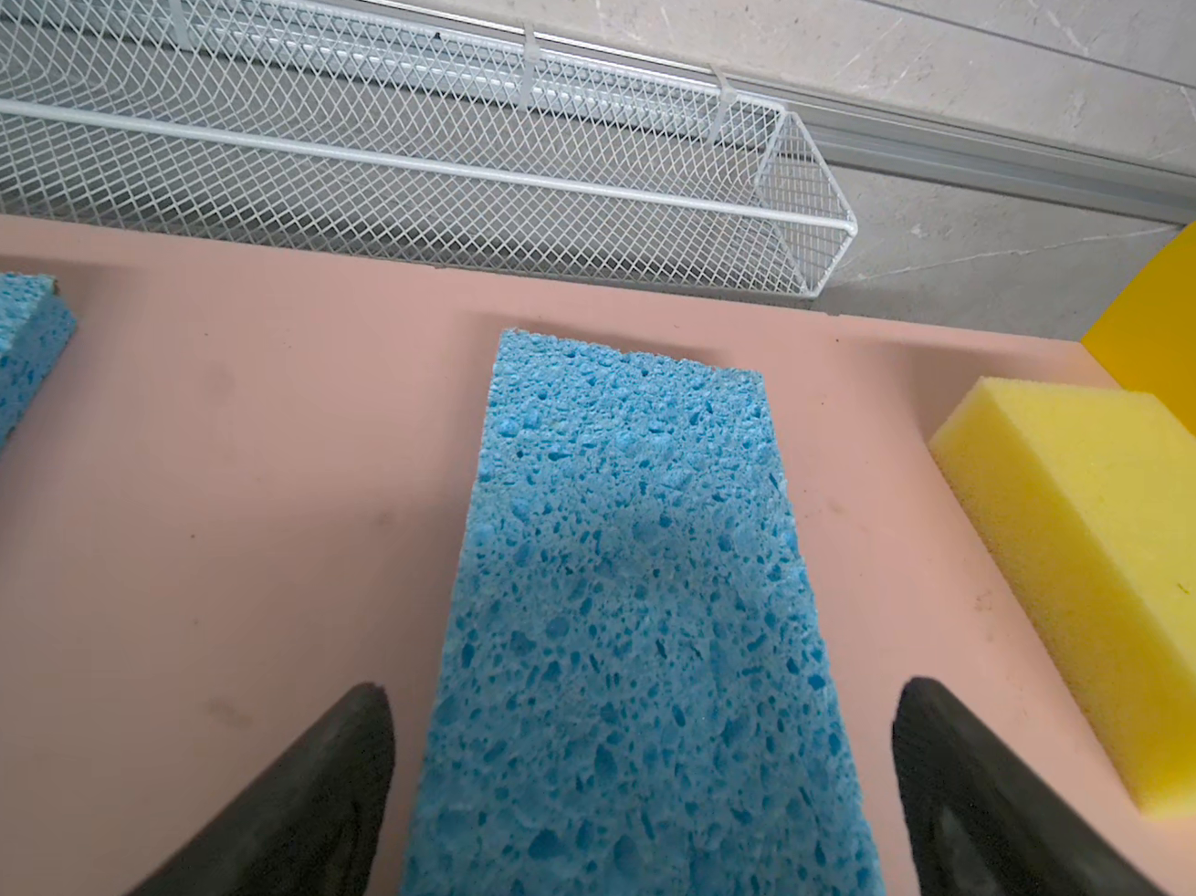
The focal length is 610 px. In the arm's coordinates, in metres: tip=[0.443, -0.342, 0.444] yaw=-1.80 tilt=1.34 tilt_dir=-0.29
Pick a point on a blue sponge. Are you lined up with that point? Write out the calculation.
Blue sponge: pixel (637, 804)
Where the gripper would land if lowered vertically: (640, 729)
Gap right in the image ≈ -0.001 m
Gap up in the image ≈ -0.009 m
Image right, in the arm's axes = (cos(yaw), sin(yaw)) = (cos(-1.80), sin(-1.80)) = (-0.227, -0.974)
Image up, in the arm's axes = (-sin(yaw), cos(yaw)) = (0.974, -0.227)
Move = gap right * image right + gap up * image up = -0.001 * (-0.227, -0.974) + (-0.009) * (0.974, -0.227) = (-0.009, 0.003) m
Target = tip + move = (0.443, -0.342) + (-0.009, 0.003) = (0.434, -0.339) m
Length of the move = sqrt((-0.009)^2 + 0.003^2) = 0.009 m
Lined up (within 0.02 m)? 0.009 < 0.02, so yes
